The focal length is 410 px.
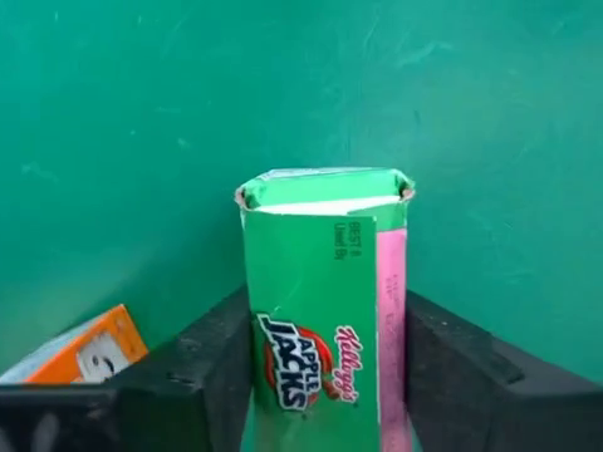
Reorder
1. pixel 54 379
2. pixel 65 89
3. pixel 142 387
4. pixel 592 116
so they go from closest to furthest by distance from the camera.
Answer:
pixel 142 387
pixel 54 379
pixel 65 89
pixel 592 116

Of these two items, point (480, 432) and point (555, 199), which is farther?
point (555, 199)

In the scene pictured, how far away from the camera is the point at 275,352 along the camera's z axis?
0.284 feet

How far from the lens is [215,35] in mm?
197

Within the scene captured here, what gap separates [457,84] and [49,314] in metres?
0.245

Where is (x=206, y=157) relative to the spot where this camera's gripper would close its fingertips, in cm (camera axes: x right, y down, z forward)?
(-5.4, -5.5, 9.5)

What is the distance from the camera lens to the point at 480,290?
22.8 cm

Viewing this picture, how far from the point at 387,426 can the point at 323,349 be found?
0.073 ft

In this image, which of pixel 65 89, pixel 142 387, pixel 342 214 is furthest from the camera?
pixel 65 89

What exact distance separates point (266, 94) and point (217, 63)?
0.028m

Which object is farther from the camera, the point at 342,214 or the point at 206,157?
the point at 206,157

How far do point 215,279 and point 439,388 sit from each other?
0.156 meters

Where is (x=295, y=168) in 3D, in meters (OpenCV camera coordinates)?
(-0.003, -0.029, 0.210)

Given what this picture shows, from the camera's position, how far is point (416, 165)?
0.215 m

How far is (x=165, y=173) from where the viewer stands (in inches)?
8.05

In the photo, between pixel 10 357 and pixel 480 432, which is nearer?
pixel 480 432

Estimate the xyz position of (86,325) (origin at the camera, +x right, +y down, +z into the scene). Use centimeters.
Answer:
(-10.5, 4.8, 19.2)

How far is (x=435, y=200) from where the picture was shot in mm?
218

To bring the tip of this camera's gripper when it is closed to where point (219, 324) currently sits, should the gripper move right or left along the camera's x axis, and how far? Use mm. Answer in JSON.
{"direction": "left", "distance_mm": 22}

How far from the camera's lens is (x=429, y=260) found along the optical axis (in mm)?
223

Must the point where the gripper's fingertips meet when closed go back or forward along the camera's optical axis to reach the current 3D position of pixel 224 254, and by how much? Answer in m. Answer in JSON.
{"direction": "forward", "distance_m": 0.103}

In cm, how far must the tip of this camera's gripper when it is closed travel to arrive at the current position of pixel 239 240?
11.1

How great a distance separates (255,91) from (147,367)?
16.6 cm

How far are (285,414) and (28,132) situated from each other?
0.631 feet

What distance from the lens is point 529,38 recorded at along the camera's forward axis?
0.688ft

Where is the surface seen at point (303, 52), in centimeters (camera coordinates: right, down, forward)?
(0.1, -8.6, 20.2)

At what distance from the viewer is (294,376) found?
0.282ft
